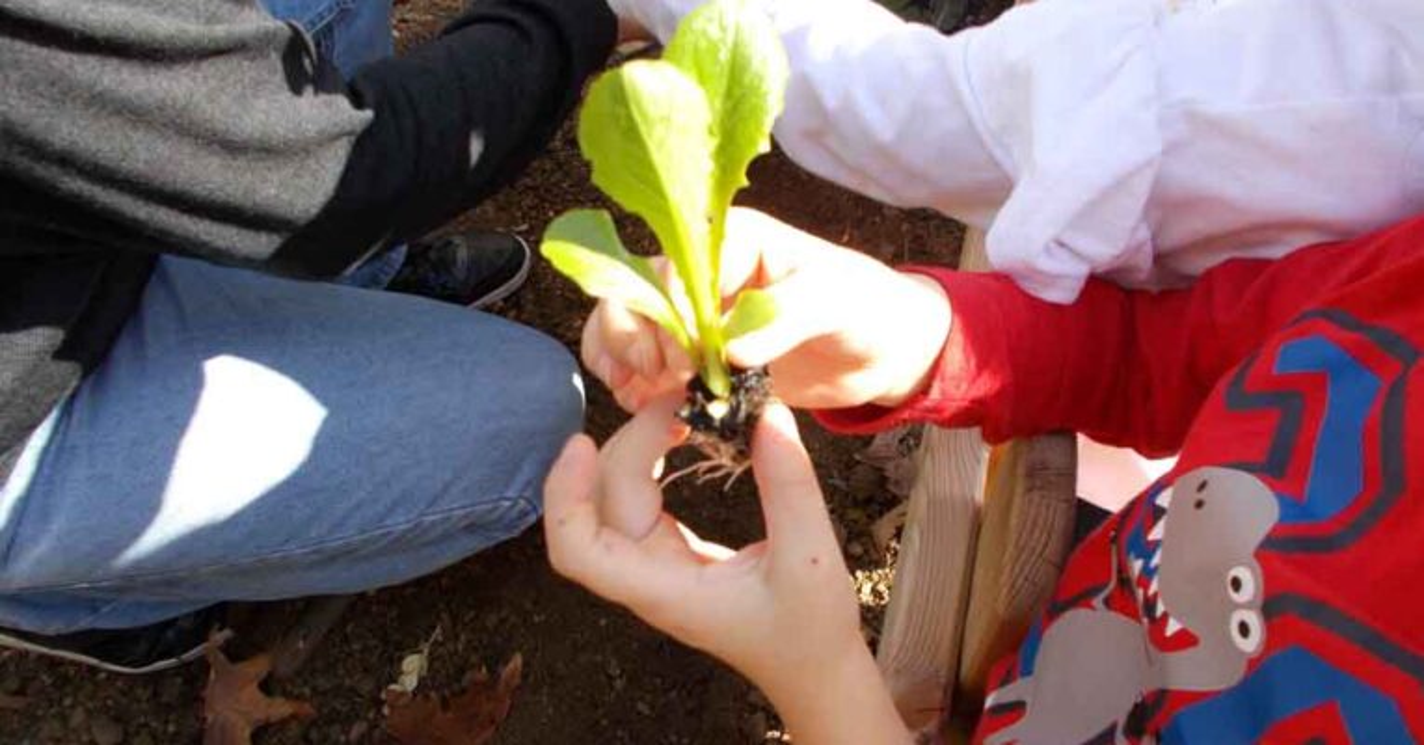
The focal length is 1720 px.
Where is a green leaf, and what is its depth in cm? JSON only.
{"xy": [658, 164], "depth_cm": 56.2}
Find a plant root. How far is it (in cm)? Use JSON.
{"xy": [723, 427], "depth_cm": 66.0}
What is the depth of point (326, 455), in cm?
77.4
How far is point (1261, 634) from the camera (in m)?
0.592
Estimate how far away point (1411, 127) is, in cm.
65.0
